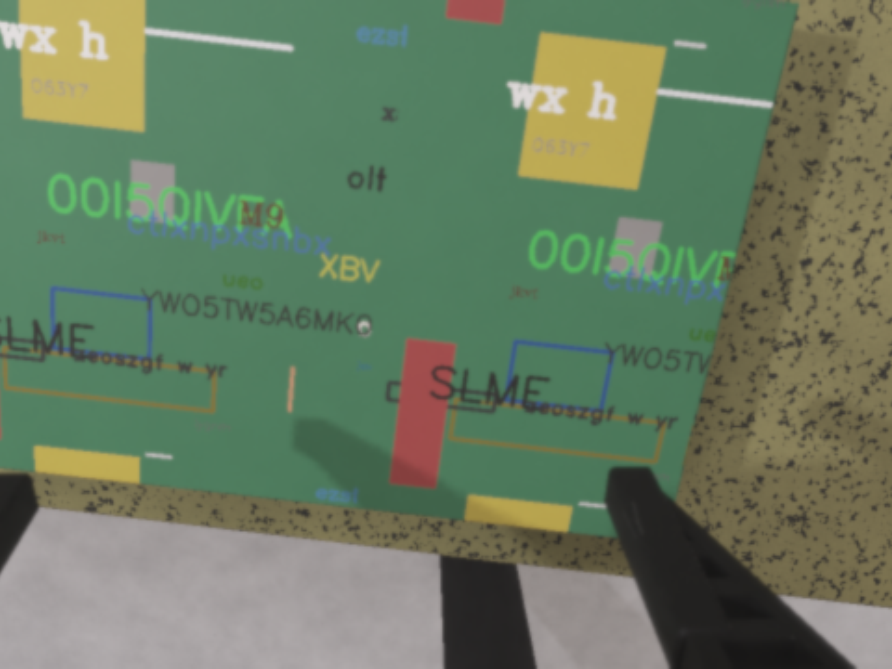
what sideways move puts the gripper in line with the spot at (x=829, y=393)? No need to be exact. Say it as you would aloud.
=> right thirteen centimetres
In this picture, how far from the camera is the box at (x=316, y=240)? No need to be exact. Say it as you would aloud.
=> seventeen centimetres
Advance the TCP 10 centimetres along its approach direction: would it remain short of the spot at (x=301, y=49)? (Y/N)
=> N
